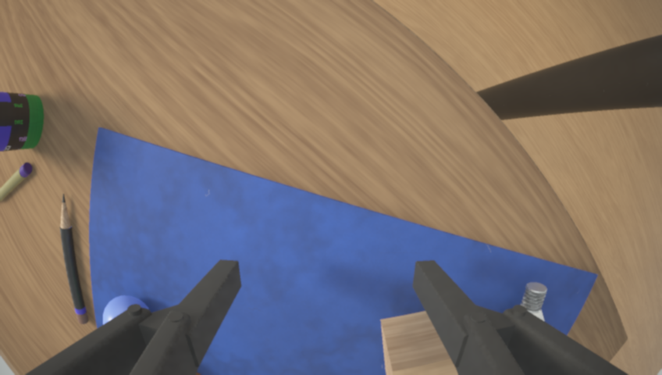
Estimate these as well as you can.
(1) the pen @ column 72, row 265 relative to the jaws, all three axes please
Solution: Left by 19.1 cm, down by 2.7 cm, forward by 3.1 cm
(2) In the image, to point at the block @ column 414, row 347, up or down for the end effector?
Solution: Down
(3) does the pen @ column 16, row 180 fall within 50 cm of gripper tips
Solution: Yes
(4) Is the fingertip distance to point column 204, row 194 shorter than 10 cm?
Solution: Yes
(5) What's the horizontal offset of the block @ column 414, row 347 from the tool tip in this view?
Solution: Right by 4.2 cm
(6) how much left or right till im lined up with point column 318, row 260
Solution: Left by 0.5 cm
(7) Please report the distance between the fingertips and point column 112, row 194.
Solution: 14.1 cm
